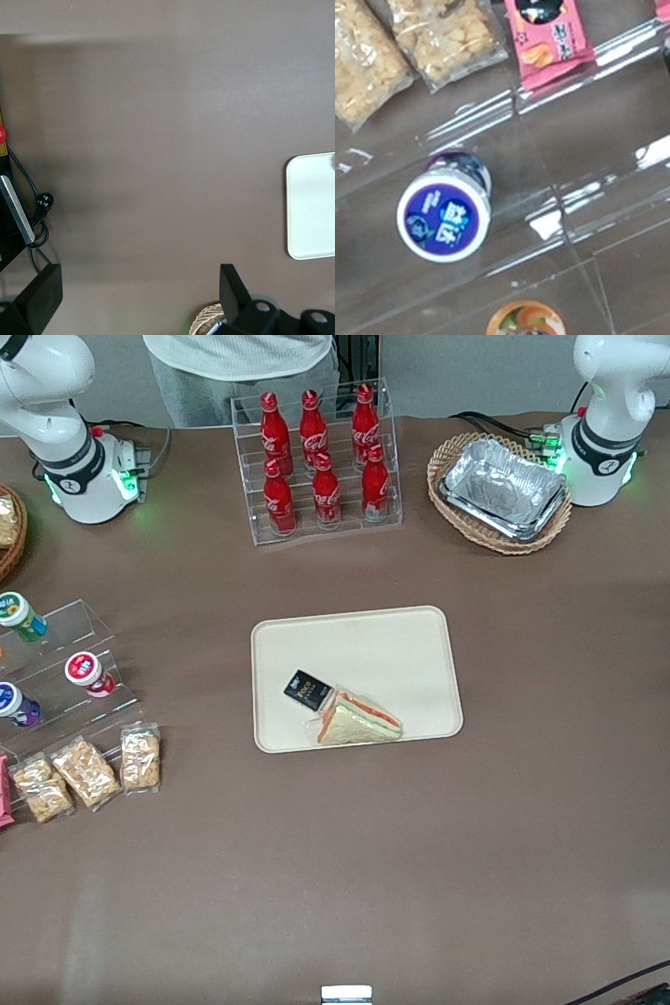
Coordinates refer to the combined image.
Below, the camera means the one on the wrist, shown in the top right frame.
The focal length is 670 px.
Question: Say the depth of the point at x=626, y=246. Round it. Reply in plain English.
Answer: The point at x=626, y=246 lies at roughly 57 cm from the camera.

Question: How distant is the point at x=359, y=125 from the point at x=504, y=101? Round it. Reply in plain English.
Answer: The 3D distance between the point at x=504, y=101 and the point at x=359, y=125 comes to 12 cm.

Question: I'm checking: the point at x=442, y=73 further than 100 cm from the camera? Reply YES or NO.
Answer: NO

Question: Is it the case that the point at x=359, y=125 lies farther from the camera than the point at x=465, y=216? Reply YES or NO.
Answer: YES

Question: the depth at the point at x=669, y=283? Round it. Reply in plain English.
Answer: Along the camera's viewing axis, the point at x=669, y=283 is 57 cm out.

Question: At what distance from the camera does the point at x=504, y=101 appear? Round it. Reply in plain English.
Answer: The camera is separated from the point at x=504, y=101 by 55 cm.

Question: How far off is the point at x=655, y=128 from whoever took this picture? Round it. Reply in plain English.
Answer: The estimated depth of the point at x=655, y=128 from the camera is 55 cm.

Question: Based on this photo, what's the distance between the point at x=465, y=216 and the point at x=442, y=73? Round it. Reply in plain English.
Answer: The Euclidean distance from the point at x=465, y=216 to the point at x=442, y=73 measures 14 cm.

